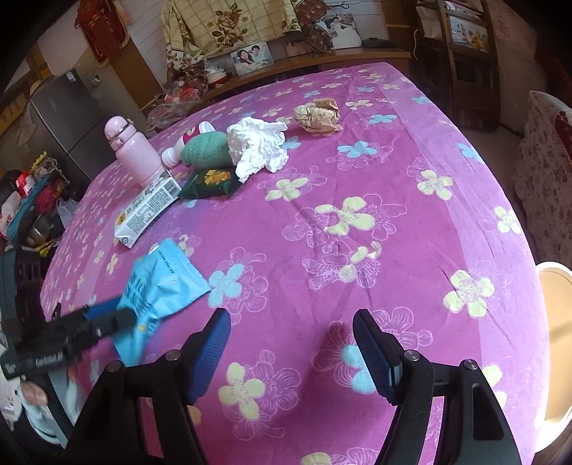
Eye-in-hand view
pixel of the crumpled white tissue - (x=257, y=147)
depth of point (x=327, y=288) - 14.8cm.
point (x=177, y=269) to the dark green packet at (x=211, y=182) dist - 11.7cm.
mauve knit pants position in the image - Not in view.
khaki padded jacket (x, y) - Not found.
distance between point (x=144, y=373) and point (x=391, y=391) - 9.3cm.
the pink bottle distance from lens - 29.0cm.
